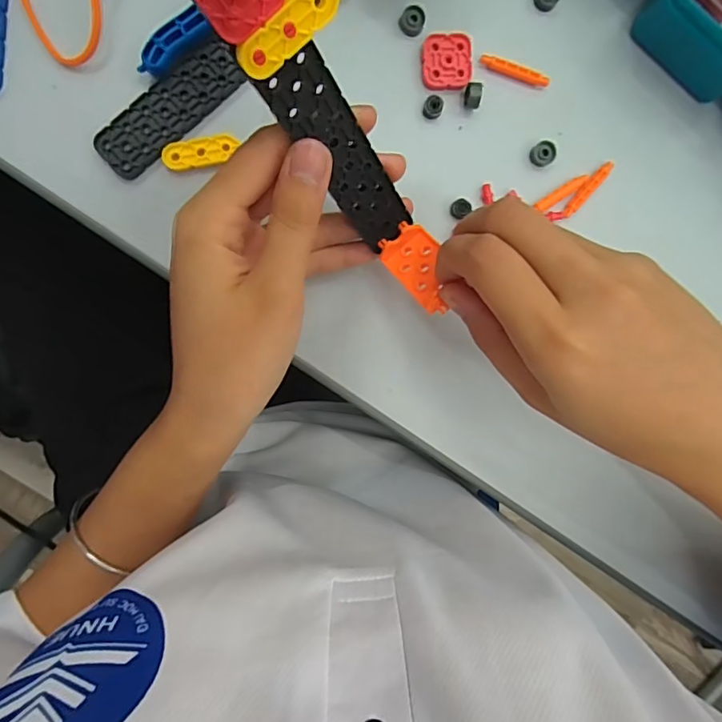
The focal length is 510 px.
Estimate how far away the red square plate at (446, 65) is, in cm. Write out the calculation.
Opposite edges: (446, 33), (446, 91)
True size ≈ 3.0 cm
Size in the image = 91 - 33 = 58 px
Depth = focal length * true size / size in the image = 510 * 3.0 / 58 = 26.4 cm
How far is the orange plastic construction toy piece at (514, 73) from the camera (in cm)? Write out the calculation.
Opposite edges: (479, 58), (549, 84)
True size ≈ 3.9 cm
Size in the image = sqrt((549 - 479)^2 + (84 - 58)^2) = 75 px
Depth = focal length * true size / size in the image = 510 * 3.9 / 75 = 26.5 cm
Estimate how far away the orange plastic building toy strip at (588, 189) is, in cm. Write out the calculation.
Opposite edges: (612, 161), (564, 214)
True size ≈ 3.9 cm
Size in the image = sqrt((612 - 564)^2 + (214 - 161)^2) = 72 px
Depth = focal length * true size / size in the image = 510 * 3.9 / 72 = 27.6 cm
